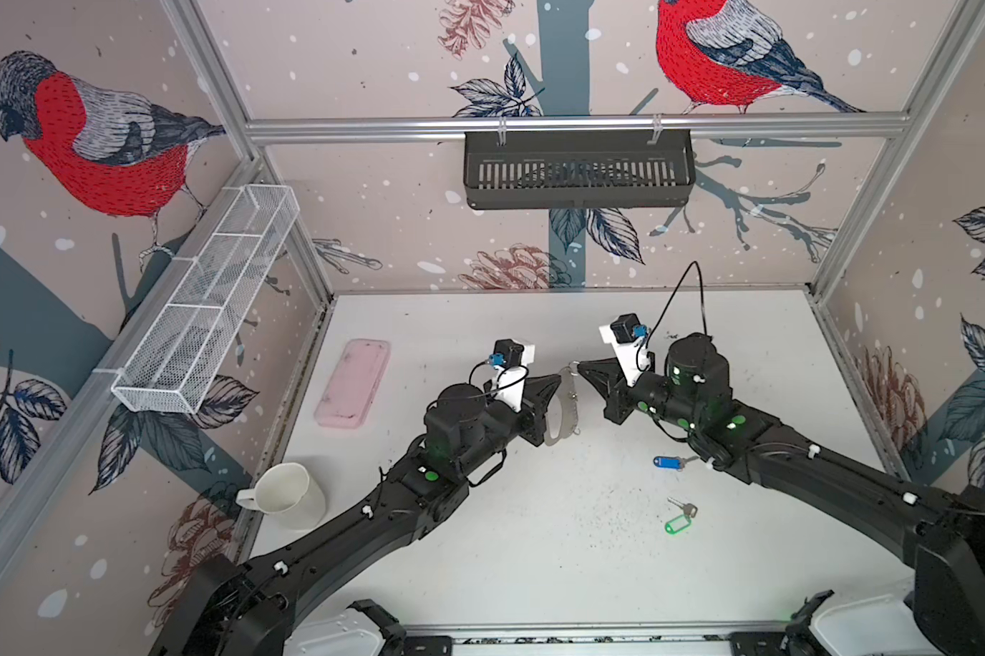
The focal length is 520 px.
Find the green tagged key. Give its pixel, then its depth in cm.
(678, 524), 88.3 cm
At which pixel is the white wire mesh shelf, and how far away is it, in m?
(230, 257), 0.879 m
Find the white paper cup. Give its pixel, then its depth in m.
(284, 485), 0.828 m
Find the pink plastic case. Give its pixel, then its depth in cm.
(346, 401), 103.0 cm
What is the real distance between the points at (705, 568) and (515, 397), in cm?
44.2
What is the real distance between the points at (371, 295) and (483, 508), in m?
0.65
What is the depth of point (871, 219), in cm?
109.2
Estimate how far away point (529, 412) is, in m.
0.68
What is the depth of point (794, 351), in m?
1.12
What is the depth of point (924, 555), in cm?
42.5
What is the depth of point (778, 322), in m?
1.19
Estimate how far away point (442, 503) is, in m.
0.60
